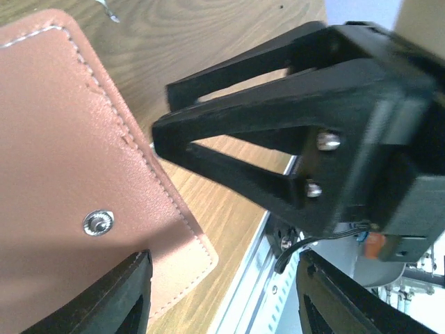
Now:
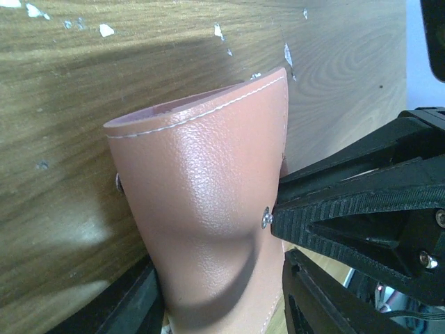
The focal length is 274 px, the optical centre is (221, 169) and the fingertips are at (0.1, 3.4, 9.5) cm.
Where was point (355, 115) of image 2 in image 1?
[243, 46]
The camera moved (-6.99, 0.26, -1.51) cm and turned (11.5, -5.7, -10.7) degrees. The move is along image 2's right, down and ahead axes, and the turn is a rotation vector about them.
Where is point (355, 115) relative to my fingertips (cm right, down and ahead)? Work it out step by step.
Same point in image 1: (243, 46)
Lens distortion: small
With the camera's turn undone = (243, 46) rotated by (-11.5, 5.7, 10.7) degrees = (285, 114)
Shift in x = 285 − 355 = -70 px
Pixels from centre = 285 − 221 = 64 px
Depth = (focal length × move right − pixels from centre × move ahead) ÷ shift = (274 × (-6.99) − 64 × (-1.51)) ÷ (-70) = (-1915.26 − (-96.64)) ÷ (-70) = -1818.62 ÷ (-70) = 26.0 cm
Right of the camera ≈ 12.9 cm
Down from the camera ≈ -5.3 cm
Offset = (right, down, depth) − fingertips = (12.9, -5.3, 26.0) − (0.1, 3.4, 9.5) = (12.8, -8.7, 16.5) cm
Is that point where the fingertips would close? no
